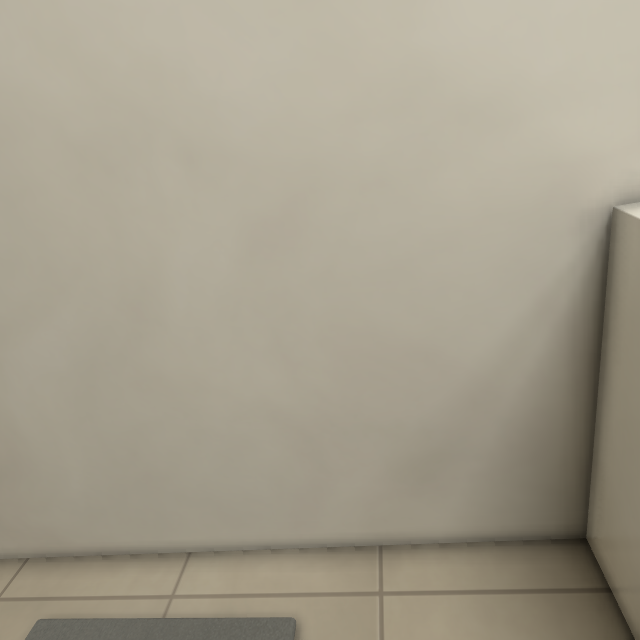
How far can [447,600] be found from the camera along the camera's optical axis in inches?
25.43

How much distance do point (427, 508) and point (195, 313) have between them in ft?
1.53

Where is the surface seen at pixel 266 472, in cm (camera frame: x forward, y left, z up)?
(69.8, 8.5, -24.1)

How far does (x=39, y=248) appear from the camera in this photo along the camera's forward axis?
565 mm

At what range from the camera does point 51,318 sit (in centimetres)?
61.2

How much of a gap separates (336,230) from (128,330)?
1.051 feet

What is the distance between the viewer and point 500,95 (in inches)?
17.10

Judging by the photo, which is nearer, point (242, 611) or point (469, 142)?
point (469, 142)

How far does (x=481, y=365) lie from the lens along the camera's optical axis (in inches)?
22.47

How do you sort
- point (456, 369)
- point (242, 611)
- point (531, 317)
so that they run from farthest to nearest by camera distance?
1. point (242, 611)
2. point (456, 369)
3. point (531, 317)

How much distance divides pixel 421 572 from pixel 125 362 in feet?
1.82

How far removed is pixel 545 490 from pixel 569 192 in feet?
1.43

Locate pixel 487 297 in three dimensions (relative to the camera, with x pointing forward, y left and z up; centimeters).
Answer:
(52.9, -20.1, 2.7)

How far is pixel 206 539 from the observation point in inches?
31.04

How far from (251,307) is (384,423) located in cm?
25.1

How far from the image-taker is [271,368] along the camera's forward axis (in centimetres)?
60.9

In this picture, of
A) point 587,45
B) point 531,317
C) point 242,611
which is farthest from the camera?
point 242,611

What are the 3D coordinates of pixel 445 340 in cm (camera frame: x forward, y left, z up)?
(56.0, -15.9, -2.6)

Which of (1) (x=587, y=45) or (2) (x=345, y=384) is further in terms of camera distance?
(2) (x=345, y=384)

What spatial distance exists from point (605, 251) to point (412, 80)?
0.28 m

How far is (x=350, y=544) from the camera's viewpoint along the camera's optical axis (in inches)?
29.62

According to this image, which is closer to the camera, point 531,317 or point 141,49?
point 141,49

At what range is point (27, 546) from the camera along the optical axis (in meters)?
0.86
